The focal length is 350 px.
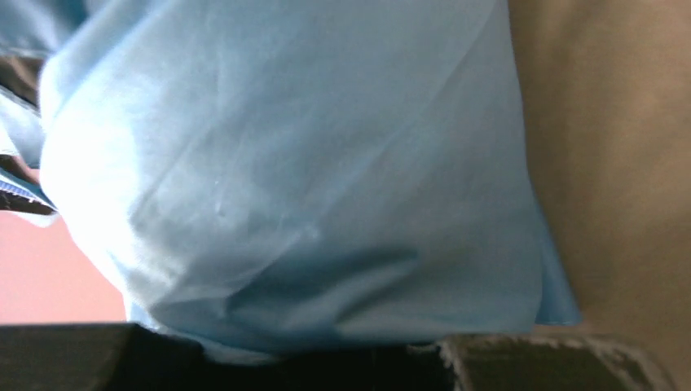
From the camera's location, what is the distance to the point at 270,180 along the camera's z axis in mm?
74

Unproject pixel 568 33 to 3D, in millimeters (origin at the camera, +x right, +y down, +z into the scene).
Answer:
(51, -38, 81)

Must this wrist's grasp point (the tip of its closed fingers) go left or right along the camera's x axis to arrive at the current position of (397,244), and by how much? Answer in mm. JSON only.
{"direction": "right", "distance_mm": 17}

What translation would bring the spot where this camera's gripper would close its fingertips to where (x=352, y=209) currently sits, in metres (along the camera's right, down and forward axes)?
(0.008, -0.022, -0.075)

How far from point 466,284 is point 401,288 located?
1.6 centimetres

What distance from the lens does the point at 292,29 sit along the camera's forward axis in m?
0.075

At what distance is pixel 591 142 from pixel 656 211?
0.80 inches

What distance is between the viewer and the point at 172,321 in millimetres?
71

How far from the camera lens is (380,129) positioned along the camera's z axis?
0.076m

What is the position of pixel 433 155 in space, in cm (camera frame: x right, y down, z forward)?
(1.8, -0.9, 7.8)

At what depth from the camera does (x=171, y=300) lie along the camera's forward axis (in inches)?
2.85

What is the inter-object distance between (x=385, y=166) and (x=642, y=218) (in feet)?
0.202

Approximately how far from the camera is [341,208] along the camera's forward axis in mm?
73

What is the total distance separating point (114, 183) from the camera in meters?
0.078

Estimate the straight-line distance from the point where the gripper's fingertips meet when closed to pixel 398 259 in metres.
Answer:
0.076

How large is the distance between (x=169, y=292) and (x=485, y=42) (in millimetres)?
89

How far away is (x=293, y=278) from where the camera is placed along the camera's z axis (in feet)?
0.240

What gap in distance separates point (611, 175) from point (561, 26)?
0.122ft

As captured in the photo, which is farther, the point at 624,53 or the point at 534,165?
the point at 534,165

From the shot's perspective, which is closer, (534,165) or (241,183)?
(241,183)

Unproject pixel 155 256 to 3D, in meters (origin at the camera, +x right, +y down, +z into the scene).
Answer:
(-0.042, 0.013, 0.075)

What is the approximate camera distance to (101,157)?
0.079 meters
